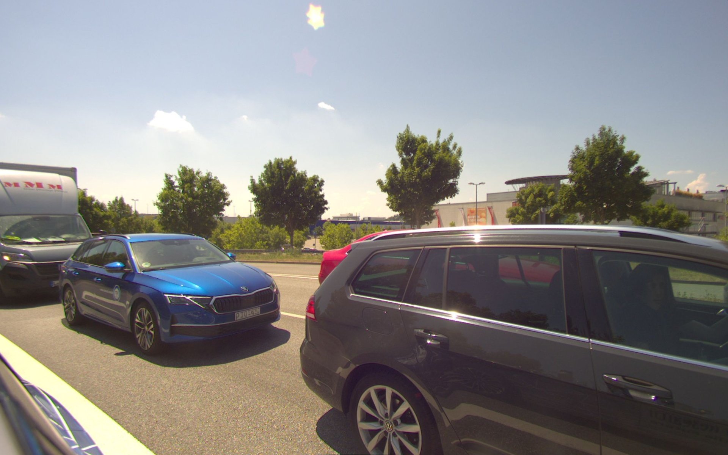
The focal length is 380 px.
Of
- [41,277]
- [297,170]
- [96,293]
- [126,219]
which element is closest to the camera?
[96,293]

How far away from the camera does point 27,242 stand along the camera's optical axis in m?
8.62

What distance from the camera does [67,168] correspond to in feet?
34.9

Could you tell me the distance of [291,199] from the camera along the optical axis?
33.4 metres

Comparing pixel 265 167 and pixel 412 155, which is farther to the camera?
pixel 265 167

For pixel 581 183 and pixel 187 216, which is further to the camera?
pixel 187 216

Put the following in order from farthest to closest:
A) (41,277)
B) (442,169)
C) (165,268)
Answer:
1. (442,169)
2. (41,277)
3. (165,268)

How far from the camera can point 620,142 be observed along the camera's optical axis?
24.2 m

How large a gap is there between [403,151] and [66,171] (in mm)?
18855

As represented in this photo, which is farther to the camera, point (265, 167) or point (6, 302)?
point (265, 167)

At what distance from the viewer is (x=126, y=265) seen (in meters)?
4.89

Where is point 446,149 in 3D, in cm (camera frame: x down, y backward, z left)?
(-497, -2521, -584)

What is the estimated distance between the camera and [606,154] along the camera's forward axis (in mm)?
23487

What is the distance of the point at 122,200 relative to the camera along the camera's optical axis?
182 ft

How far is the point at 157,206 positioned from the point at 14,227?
3036 centimetres

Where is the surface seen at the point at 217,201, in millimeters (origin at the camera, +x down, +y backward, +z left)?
(-2512, -39919, 14892)

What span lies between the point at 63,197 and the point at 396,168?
60.5ft

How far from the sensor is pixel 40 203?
9.43 m

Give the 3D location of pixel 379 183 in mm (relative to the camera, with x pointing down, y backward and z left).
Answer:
(-2738, -24837, -1408)

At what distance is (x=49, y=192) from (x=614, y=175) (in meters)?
27.9

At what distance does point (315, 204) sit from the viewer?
33832 millimetres

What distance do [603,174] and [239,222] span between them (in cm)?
4598

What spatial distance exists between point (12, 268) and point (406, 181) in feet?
61.9
